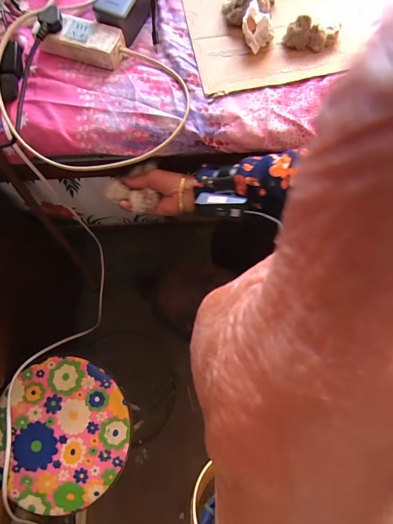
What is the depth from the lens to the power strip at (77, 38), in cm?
46.4
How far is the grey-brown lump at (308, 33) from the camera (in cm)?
45.7
